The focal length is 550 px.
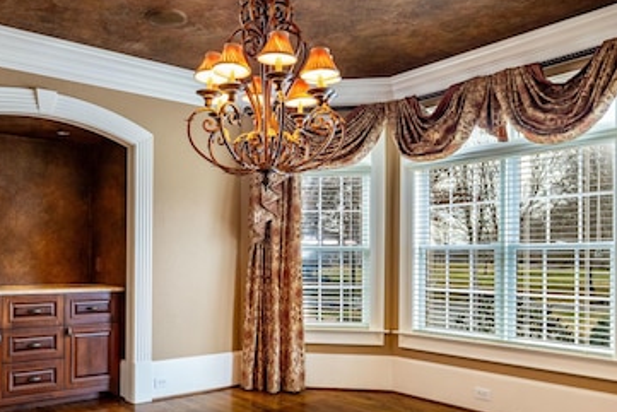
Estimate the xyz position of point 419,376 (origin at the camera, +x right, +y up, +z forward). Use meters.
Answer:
(1.00, -1.57, 5.05)

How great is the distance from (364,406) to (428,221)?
176 cm

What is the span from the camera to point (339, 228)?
548 centimetres

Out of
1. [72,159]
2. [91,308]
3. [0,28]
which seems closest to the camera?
[0,28]

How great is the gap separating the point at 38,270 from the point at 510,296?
4.47 metres

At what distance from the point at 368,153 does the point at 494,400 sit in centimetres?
241

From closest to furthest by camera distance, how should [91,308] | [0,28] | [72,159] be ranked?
[0,28]
[91,308]
[72,159]

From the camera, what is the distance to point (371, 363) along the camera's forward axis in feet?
17.3

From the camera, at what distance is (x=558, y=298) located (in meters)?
4.40

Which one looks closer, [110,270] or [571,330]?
[571,330]

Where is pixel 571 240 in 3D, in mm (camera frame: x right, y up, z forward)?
(1922, -277, 4377)

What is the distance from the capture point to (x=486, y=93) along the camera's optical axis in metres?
4.65

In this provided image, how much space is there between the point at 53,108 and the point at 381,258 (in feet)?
10.5

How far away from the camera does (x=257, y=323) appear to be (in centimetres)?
515

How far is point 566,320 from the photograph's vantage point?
14.2 ft

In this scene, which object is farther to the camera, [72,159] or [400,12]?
[72,159]

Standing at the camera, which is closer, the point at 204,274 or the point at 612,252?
the point at 612,252

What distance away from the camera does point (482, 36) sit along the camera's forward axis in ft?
14.7

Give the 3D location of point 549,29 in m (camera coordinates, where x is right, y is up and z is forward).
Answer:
(1.67, 1.22, 4.33)

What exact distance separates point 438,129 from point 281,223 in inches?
63.1

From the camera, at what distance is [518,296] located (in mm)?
4619

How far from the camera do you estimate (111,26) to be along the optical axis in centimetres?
395

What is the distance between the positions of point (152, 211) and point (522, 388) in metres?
3.37
